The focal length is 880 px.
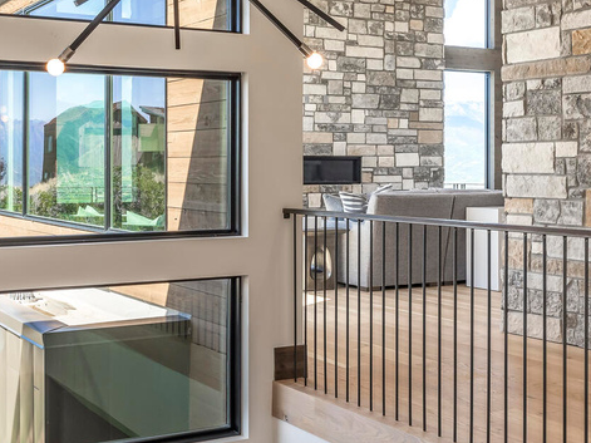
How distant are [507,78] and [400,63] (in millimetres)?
4808

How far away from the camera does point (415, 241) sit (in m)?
8.15

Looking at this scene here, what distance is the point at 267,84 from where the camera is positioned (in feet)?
15.8

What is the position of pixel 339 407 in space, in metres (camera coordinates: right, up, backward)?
(0.21, -0.90, -4.36)

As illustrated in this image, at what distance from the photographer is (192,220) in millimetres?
4732

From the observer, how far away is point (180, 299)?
4.76 m

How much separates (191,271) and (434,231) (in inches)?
160

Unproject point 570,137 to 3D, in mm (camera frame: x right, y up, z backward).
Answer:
(1684, 517, -5372)

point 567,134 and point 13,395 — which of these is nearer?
point 13,395

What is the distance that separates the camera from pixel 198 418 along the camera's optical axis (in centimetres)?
485

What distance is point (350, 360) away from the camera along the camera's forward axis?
5.47 m

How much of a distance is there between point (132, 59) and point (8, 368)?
1.66m

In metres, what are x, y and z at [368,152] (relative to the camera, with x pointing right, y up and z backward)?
(0.86, 0.82, -10.40)

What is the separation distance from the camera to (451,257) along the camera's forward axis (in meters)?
8.14

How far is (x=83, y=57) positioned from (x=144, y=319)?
4.59 feet

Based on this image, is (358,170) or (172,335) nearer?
(172,335)

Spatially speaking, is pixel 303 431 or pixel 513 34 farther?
pixel 513 34

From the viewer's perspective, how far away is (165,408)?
187 inches

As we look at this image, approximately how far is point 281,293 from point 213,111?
42.5 inches

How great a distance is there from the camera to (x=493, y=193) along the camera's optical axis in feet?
27.1

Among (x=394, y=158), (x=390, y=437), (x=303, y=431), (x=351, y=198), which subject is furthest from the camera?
(x=394, y=158)

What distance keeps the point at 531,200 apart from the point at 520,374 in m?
1.36

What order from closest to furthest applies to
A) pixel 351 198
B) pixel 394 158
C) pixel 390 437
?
pixel 390 437 → pixel 351 198 → pixel 394 158
